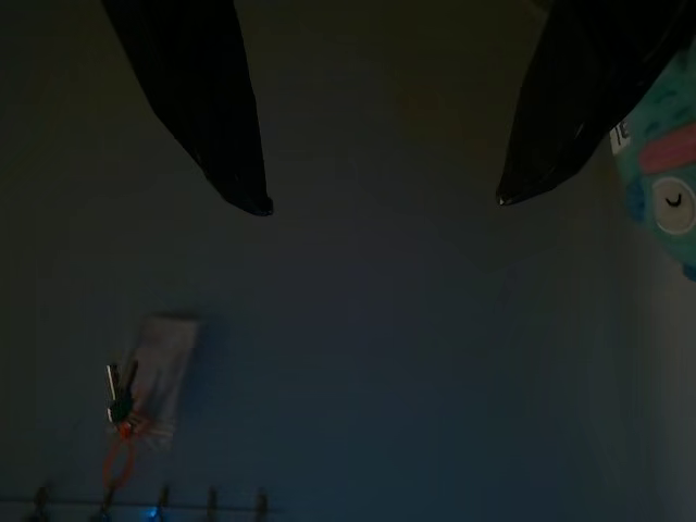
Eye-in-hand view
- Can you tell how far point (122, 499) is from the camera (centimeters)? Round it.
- Around 32 centimeters.
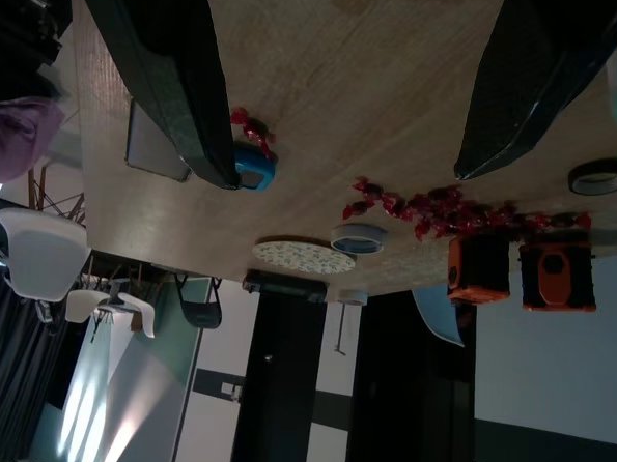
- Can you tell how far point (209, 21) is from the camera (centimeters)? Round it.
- Around 8 centimeters.
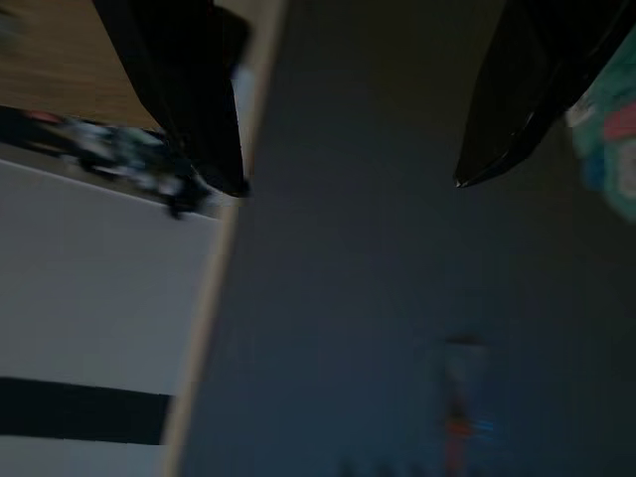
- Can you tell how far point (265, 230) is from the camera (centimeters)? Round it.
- Around 37 centimeters.
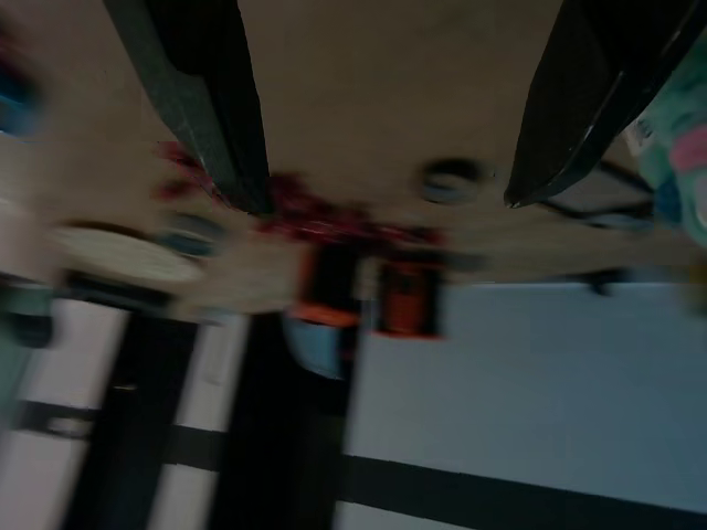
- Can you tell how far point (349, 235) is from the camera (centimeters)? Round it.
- Around 45 centimeters.
